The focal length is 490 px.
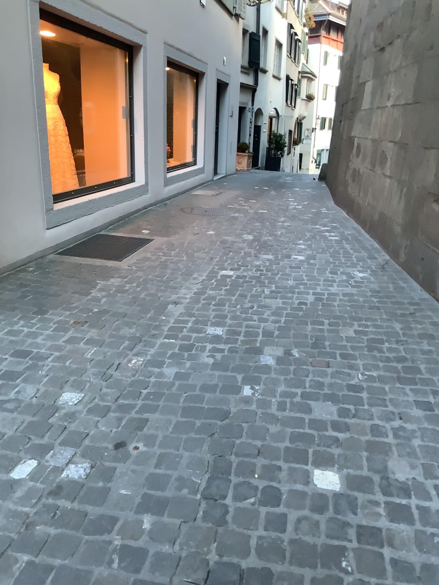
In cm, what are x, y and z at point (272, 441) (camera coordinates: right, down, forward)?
(21, 62, 194)

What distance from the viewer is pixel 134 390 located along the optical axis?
7.62ft

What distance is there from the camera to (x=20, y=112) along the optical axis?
3.71 meters

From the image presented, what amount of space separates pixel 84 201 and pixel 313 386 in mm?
3425

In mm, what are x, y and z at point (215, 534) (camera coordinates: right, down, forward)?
(-11, 769, 1501)

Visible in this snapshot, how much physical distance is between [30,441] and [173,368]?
82cm

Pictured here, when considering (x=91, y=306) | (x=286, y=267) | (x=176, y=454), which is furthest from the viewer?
(x=286, y=267)

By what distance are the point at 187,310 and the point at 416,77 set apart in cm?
297

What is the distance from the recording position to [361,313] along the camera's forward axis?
126 inches

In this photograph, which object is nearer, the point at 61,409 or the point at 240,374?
the point at 61,409

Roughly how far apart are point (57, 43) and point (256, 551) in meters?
4.28

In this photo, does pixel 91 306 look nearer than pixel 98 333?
No

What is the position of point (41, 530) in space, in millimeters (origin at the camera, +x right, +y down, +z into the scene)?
(-561, 772, 1535)

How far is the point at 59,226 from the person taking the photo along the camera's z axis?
177 inches

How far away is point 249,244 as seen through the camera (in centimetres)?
495

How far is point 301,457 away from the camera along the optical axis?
184 cm

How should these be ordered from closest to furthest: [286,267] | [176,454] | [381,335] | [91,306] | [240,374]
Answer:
[176,454], [240,374], [381,335], [91,306], [286,267]

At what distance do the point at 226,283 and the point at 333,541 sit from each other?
2.47m

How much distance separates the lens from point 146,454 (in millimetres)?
1869

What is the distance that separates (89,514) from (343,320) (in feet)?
6.56

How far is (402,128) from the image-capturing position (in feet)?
14.9

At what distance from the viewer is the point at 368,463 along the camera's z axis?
180 centimetres

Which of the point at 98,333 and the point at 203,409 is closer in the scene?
the point at 203,409
